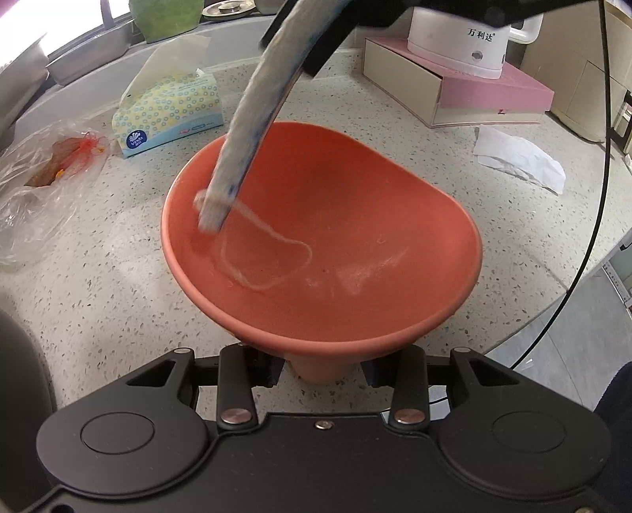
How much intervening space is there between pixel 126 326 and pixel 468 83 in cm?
40.8

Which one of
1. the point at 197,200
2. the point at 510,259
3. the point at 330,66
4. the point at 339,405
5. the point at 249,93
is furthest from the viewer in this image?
the point at 330,66

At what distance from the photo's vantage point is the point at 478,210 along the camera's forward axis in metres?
0.238

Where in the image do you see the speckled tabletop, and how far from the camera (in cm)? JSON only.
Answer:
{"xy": [119, 284], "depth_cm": 18.8}

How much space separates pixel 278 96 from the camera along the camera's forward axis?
0.075 meters

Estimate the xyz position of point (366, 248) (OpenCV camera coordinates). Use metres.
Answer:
(0.024, -0.006, 0.164)

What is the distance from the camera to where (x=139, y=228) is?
0.219 meters

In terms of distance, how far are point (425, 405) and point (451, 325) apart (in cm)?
12.9

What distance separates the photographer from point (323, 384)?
157mm

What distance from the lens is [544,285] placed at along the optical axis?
19.4 cm

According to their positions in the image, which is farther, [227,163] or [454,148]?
[454,148]

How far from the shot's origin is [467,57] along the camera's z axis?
26.4 cm

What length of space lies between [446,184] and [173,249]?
240mm

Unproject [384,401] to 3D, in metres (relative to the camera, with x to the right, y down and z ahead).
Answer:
(0.035, 0.081, 0.151)

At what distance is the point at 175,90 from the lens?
256mm

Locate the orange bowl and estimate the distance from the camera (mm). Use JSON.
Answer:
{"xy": [322, 237], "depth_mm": 174}

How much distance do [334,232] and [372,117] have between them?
8.55 inches

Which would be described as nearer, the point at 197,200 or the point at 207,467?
the point at 207,467

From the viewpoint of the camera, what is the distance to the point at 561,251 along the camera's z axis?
216 millimetres
